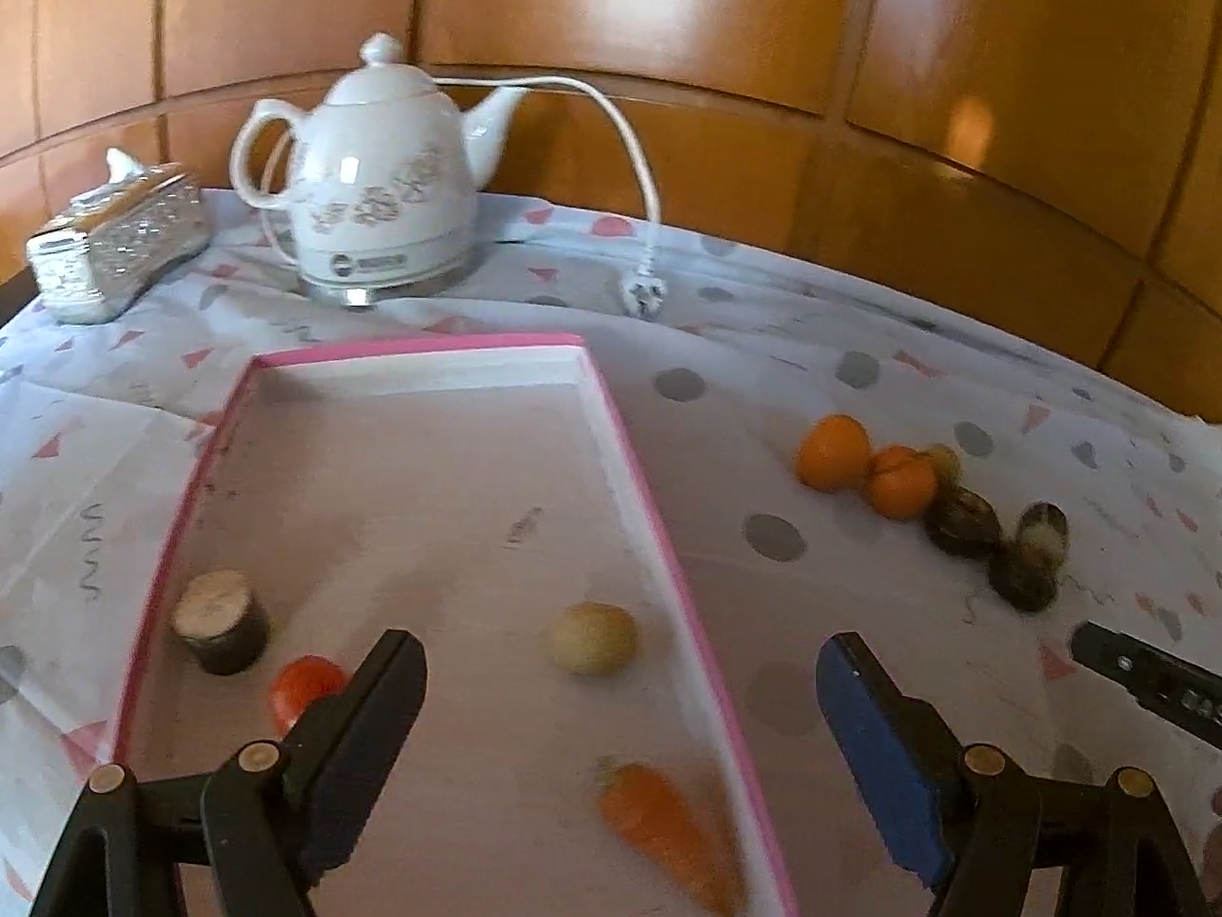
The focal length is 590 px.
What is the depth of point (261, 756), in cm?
6.5
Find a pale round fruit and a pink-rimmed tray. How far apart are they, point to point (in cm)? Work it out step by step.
Pale round fruit: pixel (593, 637), depth ~ 18.0 cm
Pink-rimmed tray: pixel (680, 602), depth ~ 18.6 cm
Gap across the image ~ 3.0 cm
Depth gap = 18.6 - 18.0 = 0.6 cm
Straight-line distance = sqrt(gap across the image**2 + depth gap**2) = sqrt(3.0**2 + 0.6**2) = 3.1 cm
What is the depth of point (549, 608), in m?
0.208
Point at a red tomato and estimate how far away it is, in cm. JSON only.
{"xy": [301, 685], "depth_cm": 14.2}
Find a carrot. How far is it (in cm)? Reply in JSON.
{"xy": [672, 833], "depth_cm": 13.8}
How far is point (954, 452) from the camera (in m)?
0.307
